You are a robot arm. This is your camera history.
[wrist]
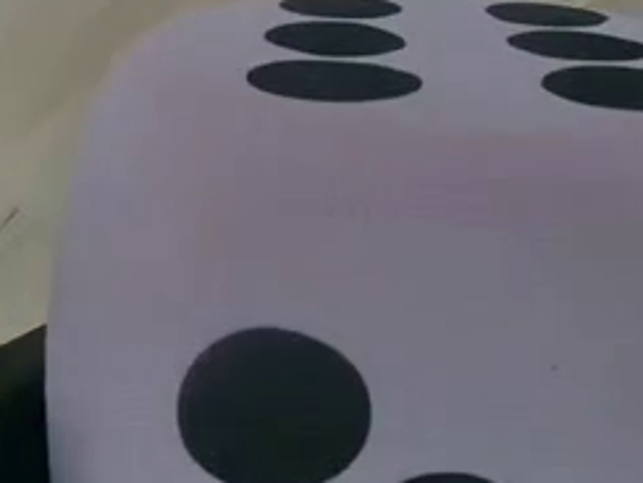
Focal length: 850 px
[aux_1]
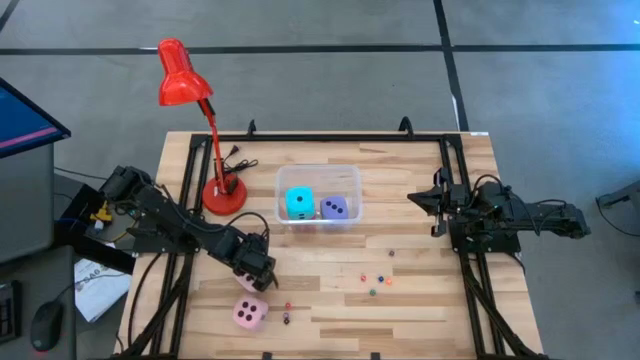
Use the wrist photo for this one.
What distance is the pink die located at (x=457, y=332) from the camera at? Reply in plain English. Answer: The pink die located at (x=457, y=332) sits about 6.8 centimeters away.
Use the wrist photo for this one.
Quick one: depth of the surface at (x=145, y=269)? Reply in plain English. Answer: Estimated at 7.1 centimeters.
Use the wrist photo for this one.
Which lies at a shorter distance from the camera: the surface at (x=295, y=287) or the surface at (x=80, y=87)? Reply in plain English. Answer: I'd say the surface at (x=295, y=287).
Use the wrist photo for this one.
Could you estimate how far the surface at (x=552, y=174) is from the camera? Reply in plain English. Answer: Approximately 6.7 centimeters.
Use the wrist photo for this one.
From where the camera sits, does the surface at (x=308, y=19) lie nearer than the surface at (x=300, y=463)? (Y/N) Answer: N
